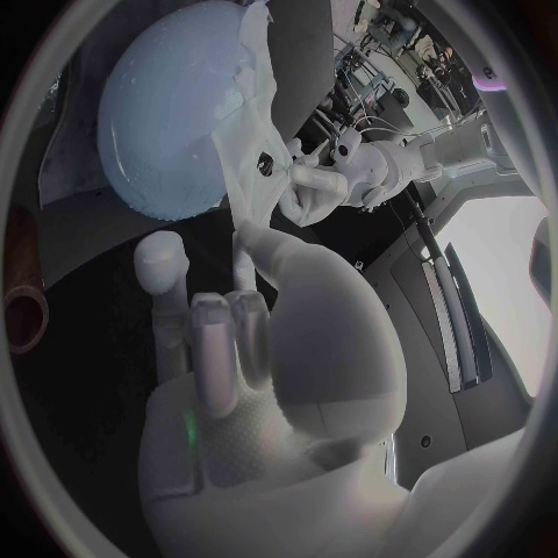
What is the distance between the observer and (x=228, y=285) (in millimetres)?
772

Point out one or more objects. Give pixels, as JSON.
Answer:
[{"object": "mask", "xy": [250, 134]}, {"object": "balloon", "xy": [163, 111]}]
